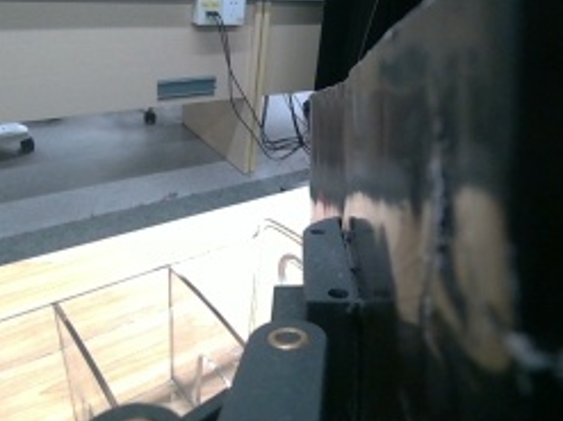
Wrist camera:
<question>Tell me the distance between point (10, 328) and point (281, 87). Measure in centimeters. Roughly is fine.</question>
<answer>175 centimeters</answer>
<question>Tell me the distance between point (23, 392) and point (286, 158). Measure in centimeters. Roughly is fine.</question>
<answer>188 centimeters</answer>
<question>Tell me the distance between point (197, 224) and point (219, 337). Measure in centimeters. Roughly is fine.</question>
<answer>33 centimeters</answer>
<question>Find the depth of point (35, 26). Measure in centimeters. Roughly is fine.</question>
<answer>136 centimeters</answer>
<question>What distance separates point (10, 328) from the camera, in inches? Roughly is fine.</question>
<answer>12 inches</answer>
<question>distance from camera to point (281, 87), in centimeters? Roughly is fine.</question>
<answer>196 centimeters</answer>
